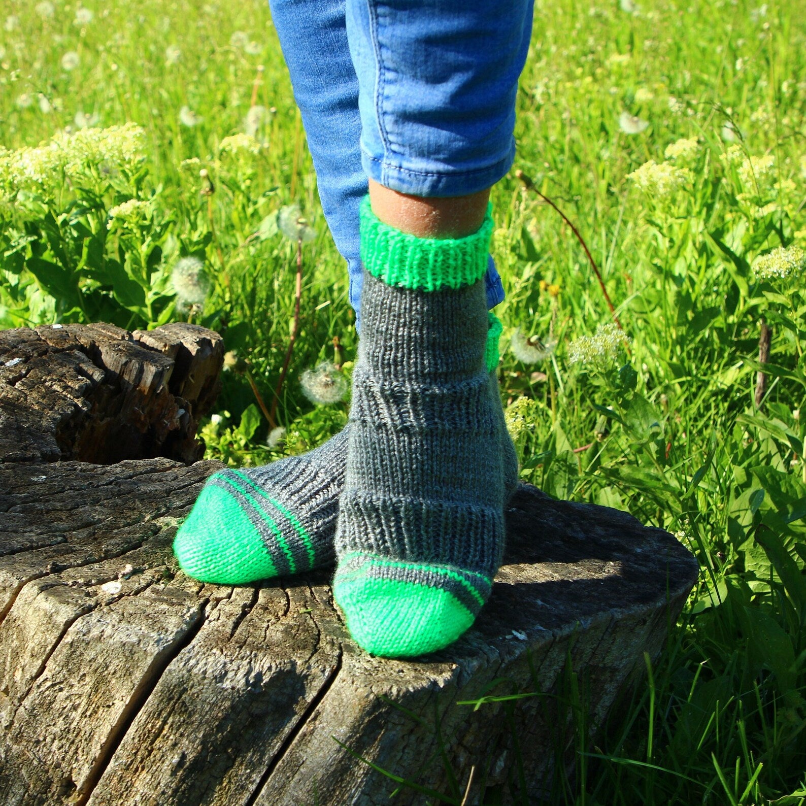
> Please determine how far apart the green ribbed sock cuff at [422, 256] and the green sock toe at [405, 605] are. Answer in meters.
I get 0.244 m.
> how far away is the knitted sock at [420, 447] from the rolled jeans hem at [435, 178]
Answer in meters.
Straight line: 0.212 m.
> Depth of the rolled jeans hem at [435, 178] from the viewer? Answer in meters.
I'd say 0.880 m.
> distance from camera to the spot at pixel [460, 389]? Answer in meters.
It's about 0.996 m away.
> Along the viewing direction, how far away is the knitted sock at [420, 447]? Answer in meters.
Roughly 0.997 m.
> Figure out whether the spot at pixel [373, 442] or the spot at pixel [501, 86] is nearer the camera.
the spot at pixel [501, 86]
> In three-dimensional space, how far apart are the spot at pixel [501, 86] and the spot at pixel [373, 442]? Answer in meters.
Best guess: 0.281 m.
